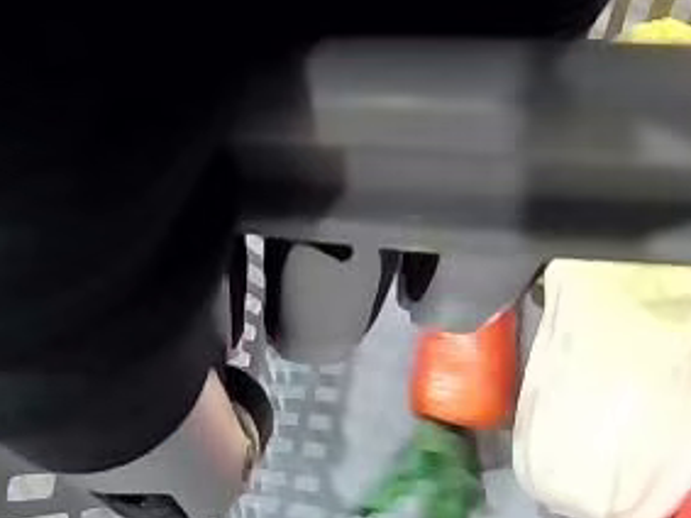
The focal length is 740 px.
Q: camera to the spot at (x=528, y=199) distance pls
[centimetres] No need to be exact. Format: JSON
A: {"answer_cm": 6}
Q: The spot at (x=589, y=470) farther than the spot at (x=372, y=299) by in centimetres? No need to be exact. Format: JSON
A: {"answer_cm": 19}
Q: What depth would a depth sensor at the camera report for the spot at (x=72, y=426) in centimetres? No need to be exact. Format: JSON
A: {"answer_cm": 7}
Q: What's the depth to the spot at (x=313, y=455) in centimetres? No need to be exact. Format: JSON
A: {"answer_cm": 38}
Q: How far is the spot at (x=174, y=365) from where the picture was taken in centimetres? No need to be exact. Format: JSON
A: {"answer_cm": 7}
